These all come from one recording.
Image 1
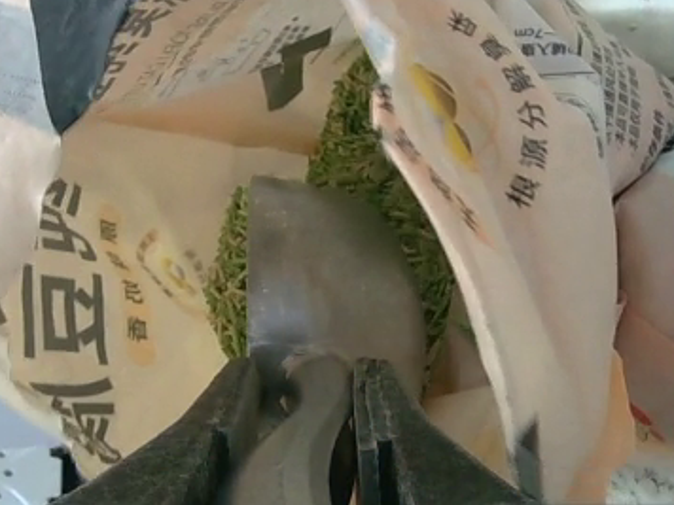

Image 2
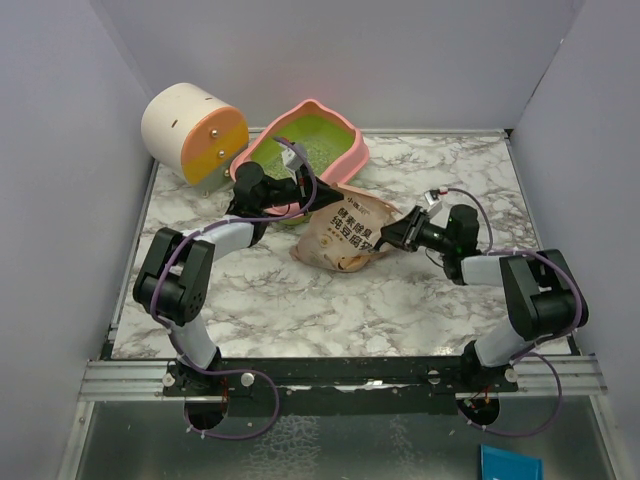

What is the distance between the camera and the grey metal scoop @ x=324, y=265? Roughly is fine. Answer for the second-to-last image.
The camera is 16 cm from the grey metal scoop @ x=324, y=265.
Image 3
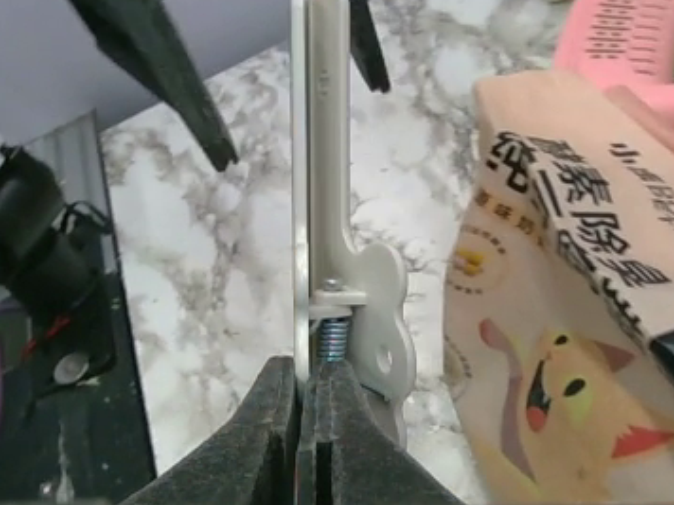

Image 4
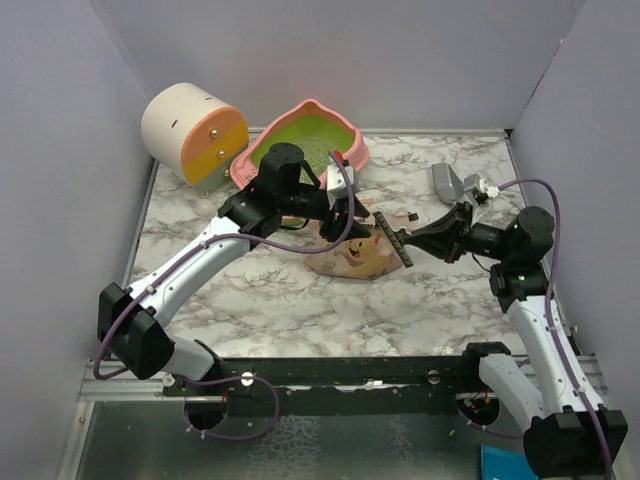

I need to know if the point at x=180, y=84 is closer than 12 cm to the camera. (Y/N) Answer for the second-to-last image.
N.
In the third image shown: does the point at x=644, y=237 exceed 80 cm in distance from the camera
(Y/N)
N.
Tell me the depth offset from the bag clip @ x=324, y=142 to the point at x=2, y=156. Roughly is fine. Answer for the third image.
Roughly 39 cm.
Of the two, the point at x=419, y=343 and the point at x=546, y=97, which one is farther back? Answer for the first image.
The point at x=419, y=343 is more distant.
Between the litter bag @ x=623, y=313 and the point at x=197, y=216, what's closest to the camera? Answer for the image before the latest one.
The litter bag @ x=623, y=313 is in front.
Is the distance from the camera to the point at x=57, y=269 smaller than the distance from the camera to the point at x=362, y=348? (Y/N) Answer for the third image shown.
N.
